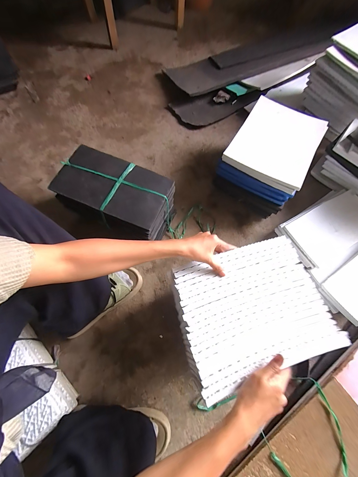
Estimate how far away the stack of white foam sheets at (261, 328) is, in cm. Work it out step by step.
Endpoints: (185, 353), (321, 295)
Real span ≈ 29.5 cm
Span in pixels = √((321 - 185)² + (353 - 295)²) = 148 px
Focal length ≈ 200 px
Depth = focal length × real span / span in pixels = 200 × 29.5 / 148 = 39.9 cm
